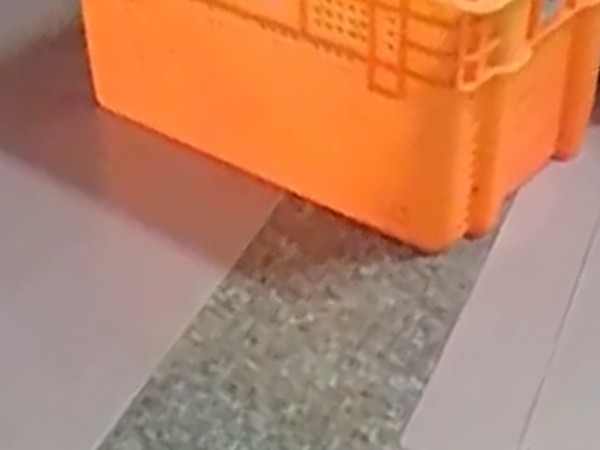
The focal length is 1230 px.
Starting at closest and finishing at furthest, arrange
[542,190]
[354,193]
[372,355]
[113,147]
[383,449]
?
[383,449], [372,355], [354,193], [113,147], [542,190]

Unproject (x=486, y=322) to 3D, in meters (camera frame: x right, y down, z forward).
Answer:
(0.295, 0.154, 1.954)

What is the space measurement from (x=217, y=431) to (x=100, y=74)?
1.917ft

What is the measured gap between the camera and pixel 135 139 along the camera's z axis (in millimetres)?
1610

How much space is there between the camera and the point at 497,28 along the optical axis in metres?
1.187

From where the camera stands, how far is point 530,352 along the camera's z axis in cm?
191.5

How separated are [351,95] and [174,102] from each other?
0.898 feet

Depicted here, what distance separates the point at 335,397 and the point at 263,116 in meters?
0.377

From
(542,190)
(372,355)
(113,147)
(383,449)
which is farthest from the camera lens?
(542,190)

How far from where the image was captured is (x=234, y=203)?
1.538m

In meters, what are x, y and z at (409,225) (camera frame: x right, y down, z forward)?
(0.123, 0.001, 1.383)

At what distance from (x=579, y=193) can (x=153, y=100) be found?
0.647 metres

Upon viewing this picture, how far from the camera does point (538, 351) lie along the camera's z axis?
1.901m

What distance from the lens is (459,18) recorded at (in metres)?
1.151

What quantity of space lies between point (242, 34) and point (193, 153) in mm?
234

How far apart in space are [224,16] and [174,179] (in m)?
0.290

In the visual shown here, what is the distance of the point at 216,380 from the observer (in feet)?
4.017

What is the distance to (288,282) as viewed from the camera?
1.362 metres

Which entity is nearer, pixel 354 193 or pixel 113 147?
pixel 354 193

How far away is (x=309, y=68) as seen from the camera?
1.331m

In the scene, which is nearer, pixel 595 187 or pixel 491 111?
pixel 491 111

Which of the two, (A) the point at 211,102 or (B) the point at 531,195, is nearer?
(A) the point at 211,102

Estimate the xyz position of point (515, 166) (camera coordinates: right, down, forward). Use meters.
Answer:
(0.245, -0.067, 1.394)
